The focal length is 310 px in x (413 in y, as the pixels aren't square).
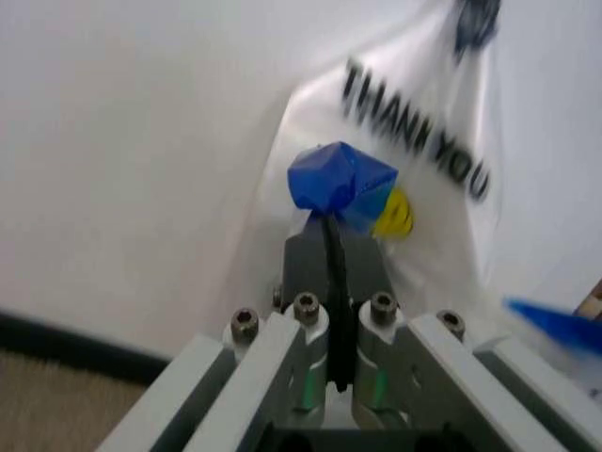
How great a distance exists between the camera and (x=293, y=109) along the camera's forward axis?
318mm

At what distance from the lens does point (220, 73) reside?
1.041ft

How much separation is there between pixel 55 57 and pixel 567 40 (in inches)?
22.49

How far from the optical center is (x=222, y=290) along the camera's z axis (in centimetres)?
39.7

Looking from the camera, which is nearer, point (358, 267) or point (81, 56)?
point (358, 267)

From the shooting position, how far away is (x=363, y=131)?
330 millimetres

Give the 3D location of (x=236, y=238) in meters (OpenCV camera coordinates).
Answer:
(-0.073, 0.010, 0.348)

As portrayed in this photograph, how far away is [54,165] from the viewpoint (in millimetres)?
319

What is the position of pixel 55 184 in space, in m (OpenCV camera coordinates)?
(-0.265, -0.035, 0.325)

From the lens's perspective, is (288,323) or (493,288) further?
(493,288)

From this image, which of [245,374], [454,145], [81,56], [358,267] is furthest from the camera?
[454,145]

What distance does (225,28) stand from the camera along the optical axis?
305 mm

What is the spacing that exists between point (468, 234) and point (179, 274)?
358 millimetres

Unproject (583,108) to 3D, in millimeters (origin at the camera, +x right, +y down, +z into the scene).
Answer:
(382, -120, 412)

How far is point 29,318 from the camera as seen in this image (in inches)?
15.32

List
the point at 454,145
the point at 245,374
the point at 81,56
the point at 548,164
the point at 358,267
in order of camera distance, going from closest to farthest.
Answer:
1. the point at 245,374
2. the point at 358,267
3. the point at 81,56
4. the point at 454,145
5. the point at 548,164

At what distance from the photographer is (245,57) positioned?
1.038 ft

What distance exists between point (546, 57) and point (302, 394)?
462 millimetres

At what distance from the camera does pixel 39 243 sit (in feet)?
1.12

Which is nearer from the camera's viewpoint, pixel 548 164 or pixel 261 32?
pixel 261 32

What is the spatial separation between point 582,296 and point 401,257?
1.306 feet

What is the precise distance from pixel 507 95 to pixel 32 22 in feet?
1.70

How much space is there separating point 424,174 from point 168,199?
302 millimetres
